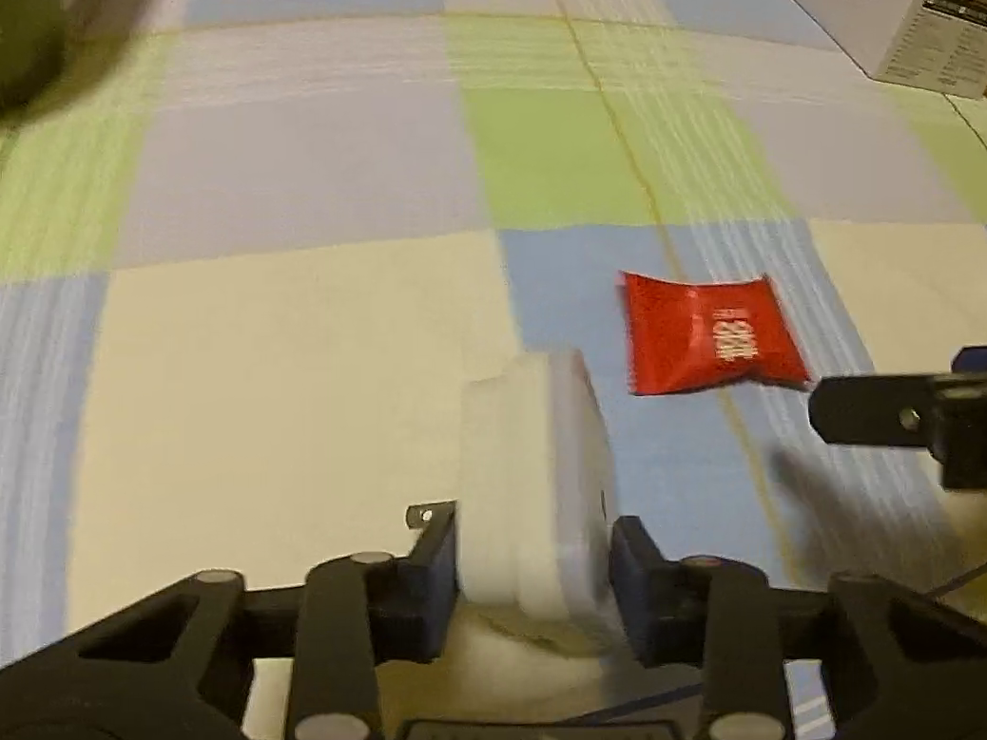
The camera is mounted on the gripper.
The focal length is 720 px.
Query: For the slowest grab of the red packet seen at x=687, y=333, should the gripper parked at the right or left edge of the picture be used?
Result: left
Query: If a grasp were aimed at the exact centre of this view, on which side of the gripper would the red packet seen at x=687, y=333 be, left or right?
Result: right
